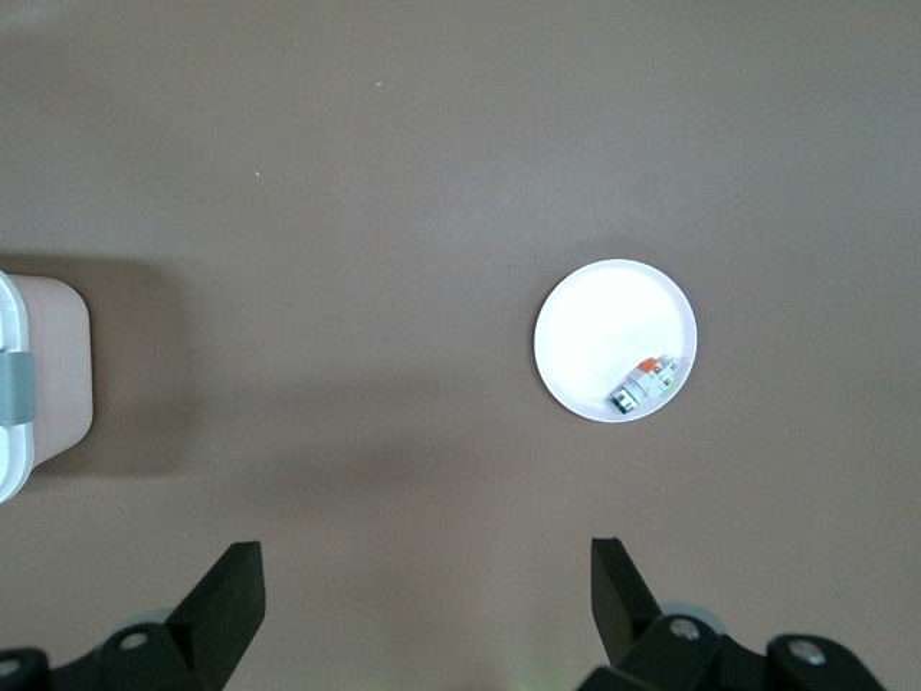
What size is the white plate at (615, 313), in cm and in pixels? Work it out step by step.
Real size ≈ 18.4 cm
Opposite edges: (615, 259), (615, 421)
Size in pixels = 421 - 259 = 162 px
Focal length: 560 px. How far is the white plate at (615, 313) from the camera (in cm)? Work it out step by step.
Distance from the camera = focal length · real size / size in pixels = 560 · 18.4 / 162 = 63.6 cm
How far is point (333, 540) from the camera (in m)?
0.670
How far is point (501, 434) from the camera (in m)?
0.657
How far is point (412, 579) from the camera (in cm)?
67.7
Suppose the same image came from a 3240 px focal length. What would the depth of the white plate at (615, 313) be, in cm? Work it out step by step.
Distance from the camera = focal length · real size / size in pixels = 3240 · 18.4 / 162 = 368.0 cm
